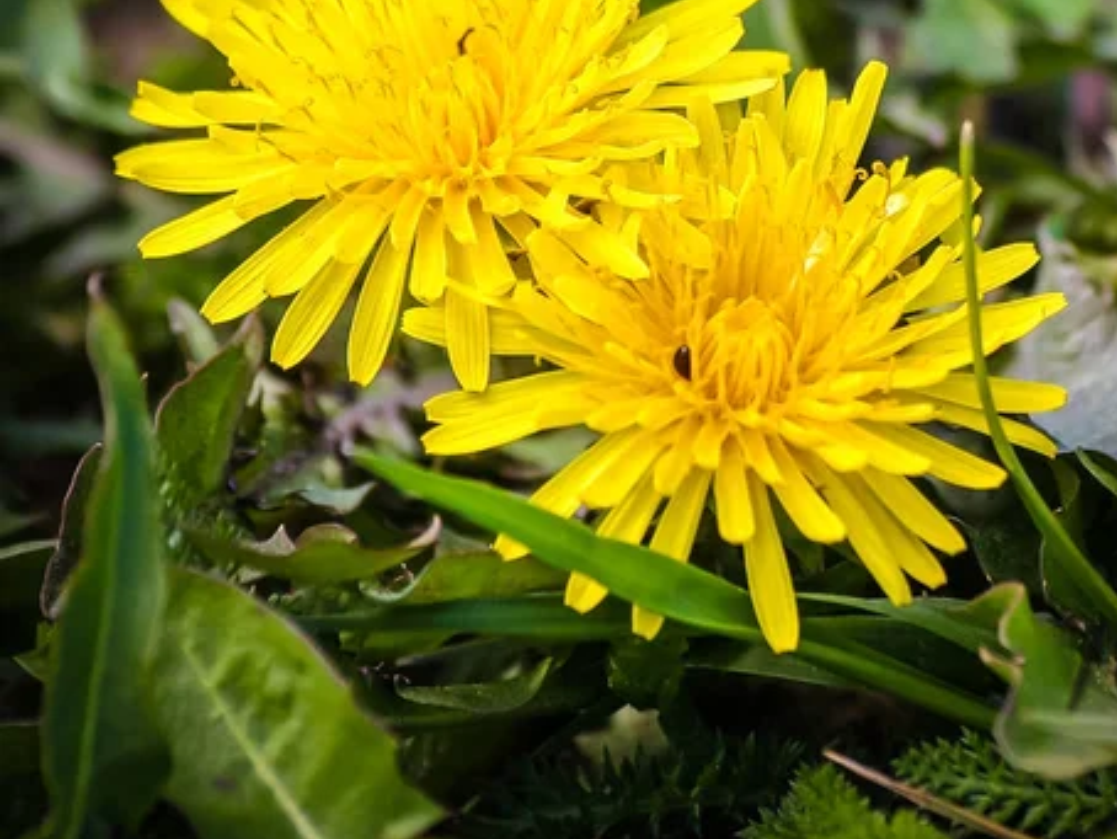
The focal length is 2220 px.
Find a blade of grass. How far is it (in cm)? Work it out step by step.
Pixel: (660, 584)
Opposite edges: (360, 456), (990, 722)
Size in the image = √((990 - 360)² + (722 - 456)²) = 684 px
True size ≈ 4.1 cm
Distance = focal length · true size / size in the image = 2220 · 4.1 / 684 = 13.3 cm
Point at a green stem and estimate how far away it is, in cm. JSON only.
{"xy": [1034, 495], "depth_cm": 13.6}
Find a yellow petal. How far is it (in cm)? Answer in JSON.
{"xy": [771, 579], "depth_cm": 13.2}
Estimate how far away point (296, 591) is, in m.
0.143
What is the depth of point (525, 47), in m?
0.142
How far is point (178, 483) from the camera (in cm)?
14.3
